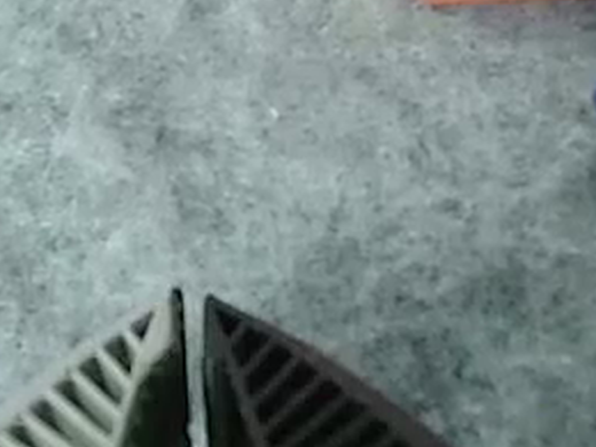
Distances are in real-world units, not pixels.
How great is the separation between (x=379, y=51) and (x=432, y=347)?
1.75 inches

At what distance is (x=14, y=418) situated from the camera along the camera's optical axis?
0.104 metres

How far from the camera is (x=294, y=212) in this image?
151 millimetres

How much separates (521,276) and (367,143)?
2.9 cm

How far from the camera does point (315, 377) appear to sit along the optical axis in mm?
114

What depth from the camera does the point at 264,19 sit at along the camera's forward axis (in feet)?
0.514

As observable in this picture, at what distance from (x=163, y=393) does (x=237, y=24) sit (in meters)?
0.064

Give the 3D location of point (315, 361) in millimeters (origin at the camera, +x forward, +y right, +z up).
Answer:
(114, 2, -15)

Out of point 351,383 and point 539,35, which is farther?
point 539,35

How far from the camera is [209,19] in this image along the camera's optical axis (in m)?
0.157

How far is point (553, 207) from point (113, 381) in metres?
0.070

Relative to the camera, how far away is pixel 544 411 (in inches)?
5.63

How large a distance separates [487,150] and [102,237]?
0.058 meters

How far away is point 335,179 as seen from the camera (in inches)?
5.96

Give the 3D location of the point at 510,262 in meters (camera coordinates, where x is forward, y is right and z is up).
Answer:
(0.147, 0.030, -0.006)

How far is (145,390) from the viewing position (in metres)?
0.110

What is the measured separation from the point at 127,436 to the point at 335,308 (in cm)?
5.1

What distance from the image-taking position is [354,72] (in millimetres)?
154

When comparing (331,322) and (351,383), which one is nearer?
(351,383)

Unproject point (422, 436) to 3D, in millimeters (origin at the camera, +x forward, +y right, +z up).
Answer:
(101, 12, -21)
